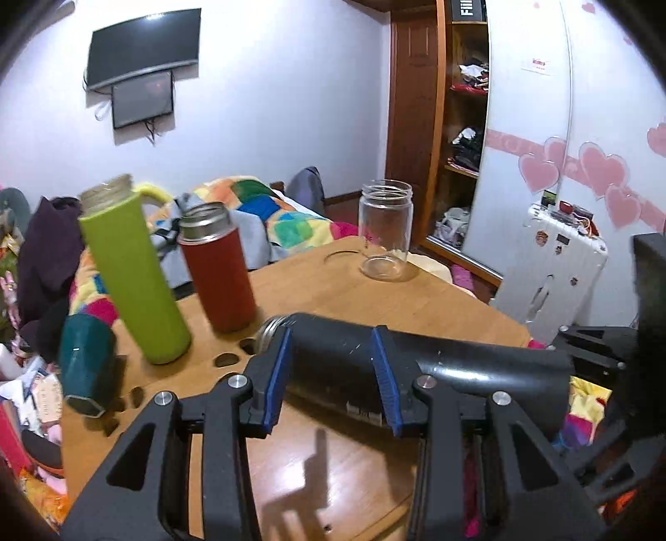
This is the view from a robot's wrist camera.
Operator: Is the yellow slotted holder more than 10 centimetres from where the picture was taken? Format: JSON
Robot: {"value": null}
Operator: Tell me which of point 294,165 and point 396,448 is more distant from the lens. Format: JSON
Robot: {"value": "point 294,165"}
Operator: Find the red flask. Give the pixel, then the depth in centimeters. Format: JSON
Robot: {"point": [221, 270], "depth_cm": 22}
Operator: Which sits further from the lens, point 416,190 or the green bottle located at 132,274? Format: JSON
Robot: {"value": "point 416,190"}
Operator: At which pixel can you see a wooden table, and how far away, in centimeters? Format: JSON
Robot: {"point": [341, 299], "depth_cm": 30}
